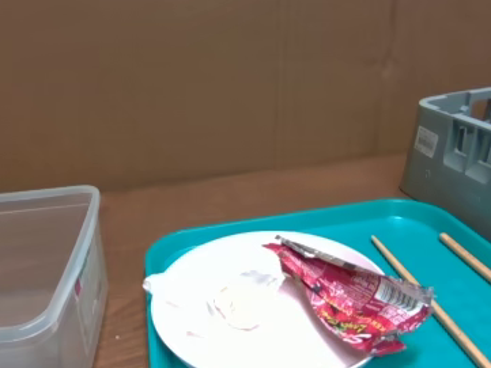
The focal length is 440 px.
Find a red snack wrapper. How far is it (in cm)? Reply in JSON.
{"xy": [348, 291], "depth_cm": 32.2}
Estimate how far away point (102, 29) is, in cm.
51.8
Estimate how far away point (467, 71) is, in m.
0.570
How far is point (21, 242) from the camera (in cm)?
39.9
